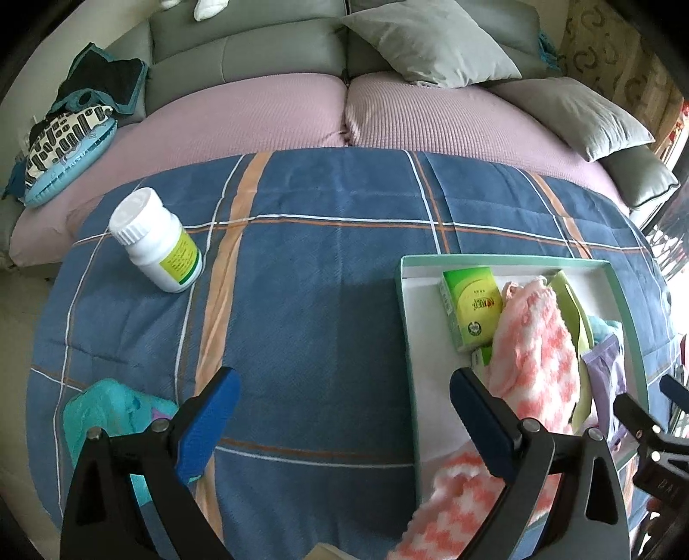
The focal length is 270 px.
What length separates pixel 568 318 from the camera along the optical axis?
16.6cm

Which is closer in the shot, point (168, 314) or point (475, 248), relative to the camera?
point (168, 314)

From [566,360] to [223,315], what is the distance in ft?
0.888

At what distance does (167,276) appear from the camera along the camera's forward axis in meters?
0.200

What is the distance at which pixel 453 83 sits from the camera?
467mm

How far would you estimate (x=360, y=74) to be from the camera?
24.67 inches

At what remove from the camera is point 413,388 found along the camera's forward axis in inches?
6.20

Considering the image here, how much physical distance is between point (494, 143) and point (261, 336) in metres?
0.482

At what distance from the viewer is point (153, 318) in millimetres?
208

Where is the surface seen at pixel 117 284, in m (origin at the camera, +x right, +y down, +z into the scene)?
(-0.258, -0.014, 0.221)

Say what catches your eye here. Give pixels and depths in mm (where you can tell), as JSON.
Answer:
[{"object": "green box", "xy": [472, 306], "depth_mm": 182}, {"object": "tray", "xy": [407, 328]}, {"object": "teal cloth", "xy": [108, 414]}, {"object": "knit cloth", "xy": [534, 366], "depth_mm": 113}, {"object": "white pill bottle", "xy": [157, 241], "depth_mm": 173}]

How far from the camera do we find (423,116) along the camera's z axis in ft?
1.282

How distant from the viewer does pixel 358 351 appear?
195 millimetres

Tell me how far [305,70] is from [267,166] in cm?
61.7

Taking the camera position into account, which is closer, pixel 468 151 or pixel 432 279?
pixel 432 279

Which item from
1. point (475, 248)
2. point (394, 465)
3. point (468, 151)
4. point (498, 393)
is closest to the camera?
point (498, 393)

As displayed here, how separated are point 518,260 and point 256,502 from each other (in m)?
0.292

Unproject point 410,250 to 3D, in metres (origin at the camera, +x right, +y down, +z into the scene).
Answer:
(0.062, -0.042, 0.236)
